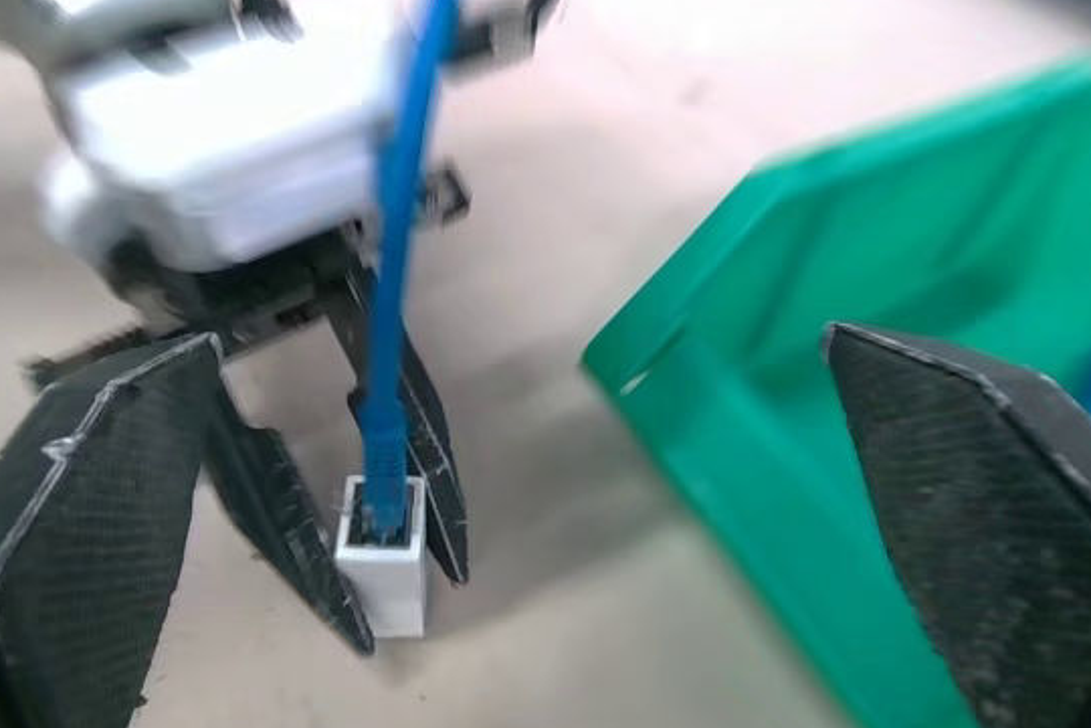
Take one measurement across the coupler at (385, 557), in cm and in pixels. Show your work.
True size ≈ 1.7 cm
Edge pixels: (334, 557), (423, 557)
Apparent size = 423 − 334 = 89 px
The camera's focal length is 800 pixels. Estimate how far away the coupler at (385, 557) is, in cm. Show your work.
Depth = focal length × true size / apparent size = 800 × 1.7 / 89 = 15.3 cm
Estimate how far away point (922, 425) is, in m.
0.080
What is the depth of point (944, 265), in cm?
24.4
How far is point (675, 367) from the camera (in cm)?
19.0
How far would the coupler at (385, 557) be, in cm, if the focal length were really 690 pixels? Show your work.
Depth = focal length × true size / apparent size = 690 × 1.7 / 89 = 13.2 cm
